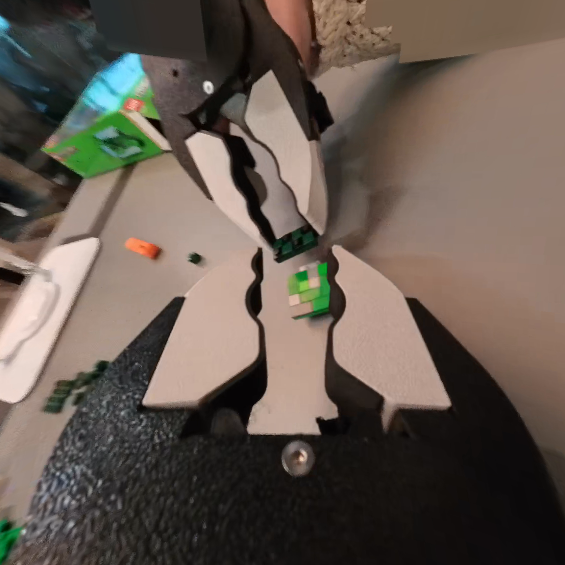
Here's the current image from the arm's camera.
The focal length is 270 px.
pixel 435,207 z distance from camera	17.5 centimetres.
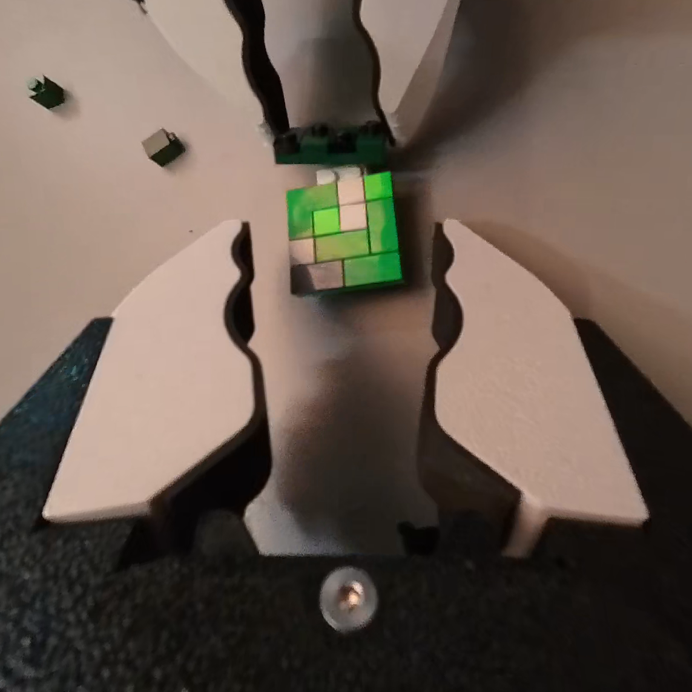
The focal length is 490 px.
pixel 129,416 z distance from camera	7.6 centimetres.
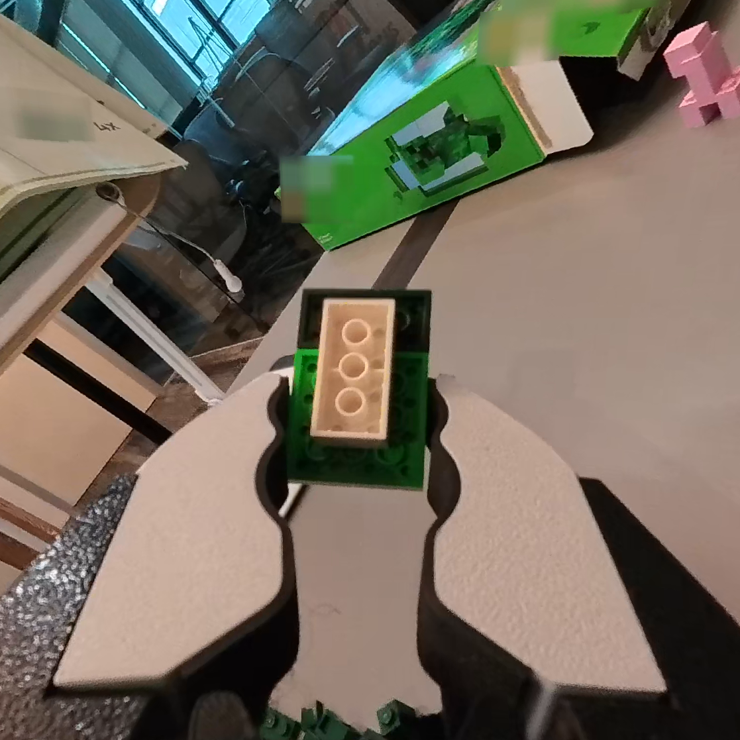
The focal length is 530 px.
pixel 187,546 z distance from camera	7.6 centimetres.
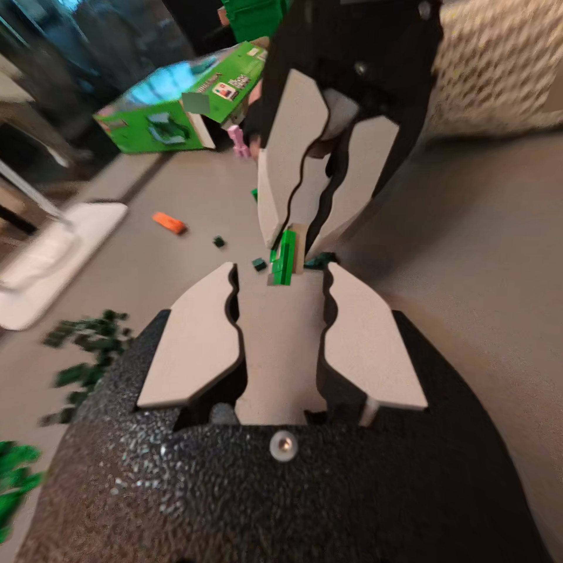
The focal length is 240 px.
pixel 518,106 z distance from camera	19.8 centimetres.
